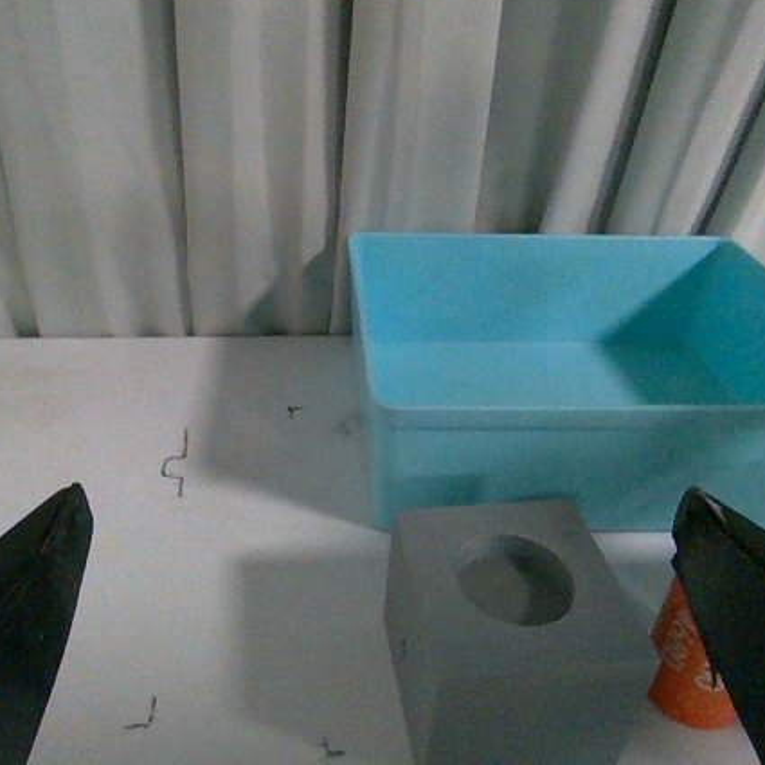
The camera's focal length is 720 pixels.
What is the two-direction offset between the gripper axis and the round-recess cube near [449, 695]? 1.8 inches to the right / 7.1 inches down
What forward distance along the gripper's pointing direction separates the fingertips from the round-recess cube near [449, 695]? 3.5 inches
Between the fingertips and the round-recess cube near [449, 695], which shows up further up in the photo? the fingertips
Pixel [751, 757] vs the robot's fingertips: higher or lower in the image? lower
